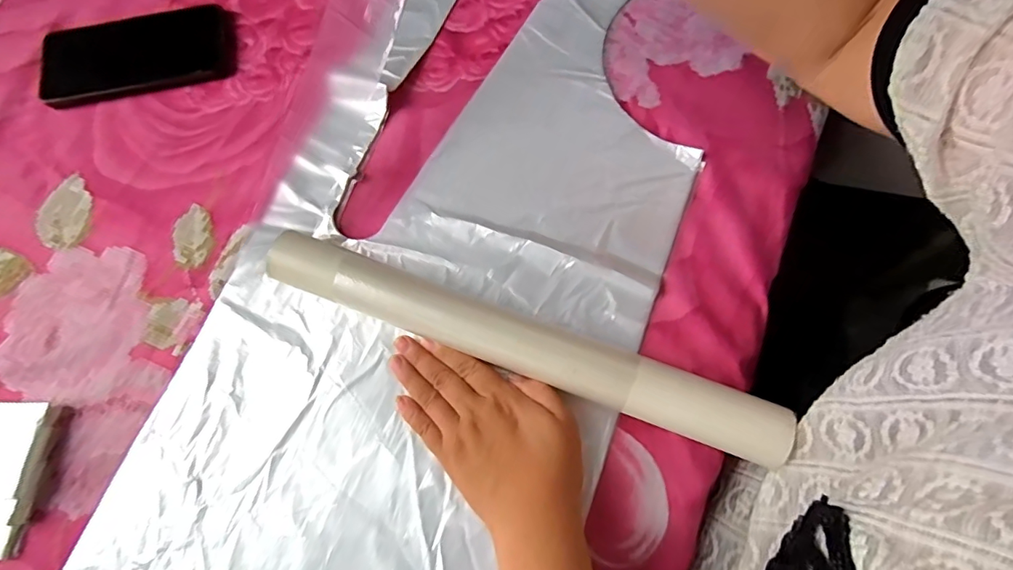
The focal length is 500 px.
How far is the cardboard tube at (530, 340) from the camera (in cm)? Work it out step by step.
Edge pixels: (271, 249), (795, 444)
Actual span across the line of sight ≈ 38.2 cm
Span in pixels = √((795 − 271)² + (444 − 249)²) = 559 px
Depth = focal length × actual span ÷ span in pixels = 500 × 38.2 ÷ 559 = 34.2 cm
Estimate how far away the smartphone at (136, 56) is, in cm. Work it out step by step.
Edge pixels: (39, 72), (234, 37)
Actual span across the line of sight ≈ 17.7 cm
Span in pixels = √((234 − 39)² + (72 − 37)²) = 198 px
Depth = focal length × actual span ÷ span in pixels = 500 × 17.7 ÷ 198 = 44.7 cm
